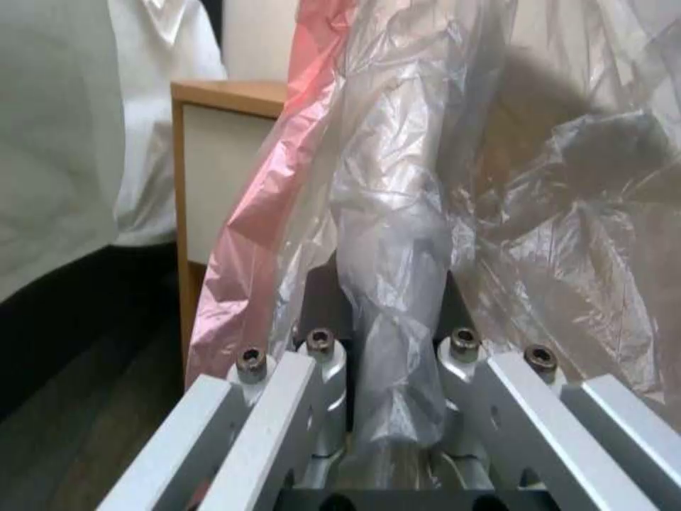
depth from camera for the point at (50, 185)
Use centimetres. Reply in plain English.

The distance from the camera to the point at (50, 185) is 25.1 cm.

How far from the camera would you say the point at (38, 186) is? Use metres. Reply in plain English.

In this image, the depth of the point at (38, 186) is roughly 0.244 m.

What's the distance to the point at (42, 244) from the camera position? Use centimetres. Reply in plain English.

The point at (42, 244) sits 26.9 cm from the camera.

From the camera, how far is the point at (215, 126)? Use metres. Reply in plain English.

The camera is separated from the point at (215, 126) by 0.394 m.

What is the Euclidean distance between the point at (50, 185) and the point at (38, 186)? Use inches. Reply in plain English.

The vector from the point at (50, 185) to the point at (38, 186) has a length of 0.3 in.

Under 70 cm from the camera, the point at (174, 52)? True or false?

true

